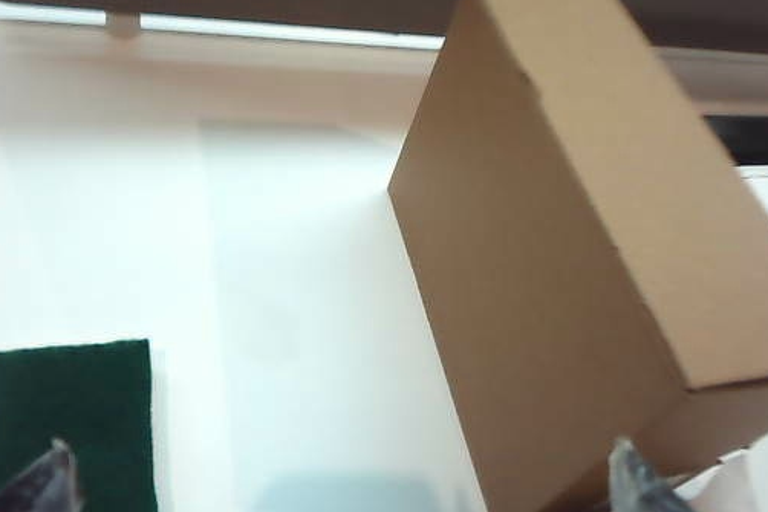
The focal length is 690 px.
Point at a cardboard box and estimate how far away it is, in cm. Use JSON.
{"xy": [614, 291], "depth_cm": 25.6}
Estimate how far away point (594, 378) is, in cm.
26.6
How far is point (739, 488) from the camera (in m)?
0.339
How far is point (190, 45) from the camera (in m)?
0.524
